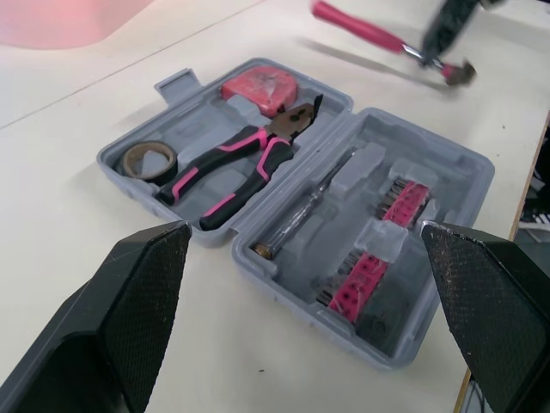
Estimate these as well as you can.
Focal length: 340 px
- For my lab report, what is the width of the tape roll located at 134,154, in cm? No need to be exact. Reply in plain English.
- The tape roll located at 134,154 has a width of 4 cm.
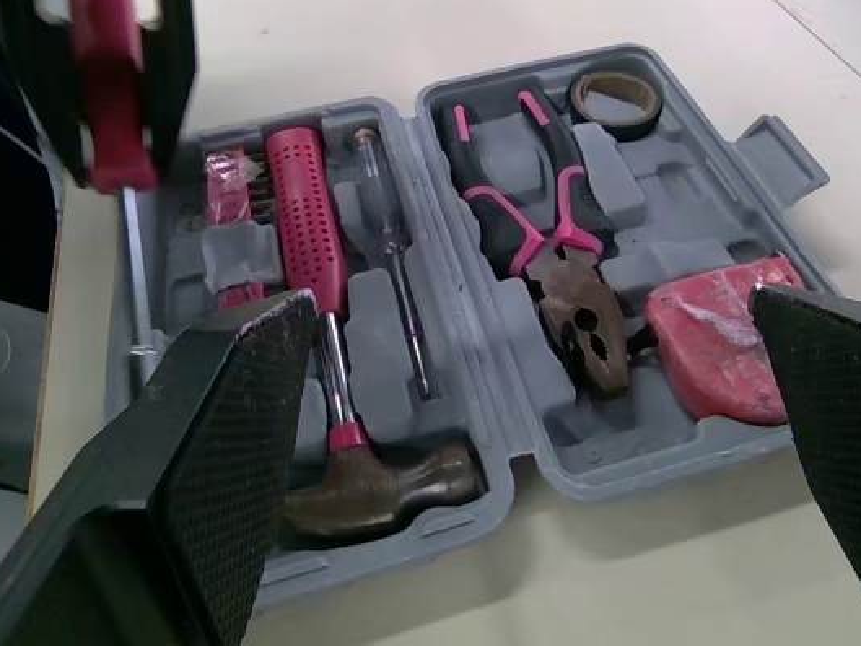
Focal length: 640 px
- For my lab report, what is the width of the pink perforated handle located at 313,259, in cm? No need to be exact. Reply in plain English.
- The pink perforated handle located at 313,259 has a width of 2 cm.
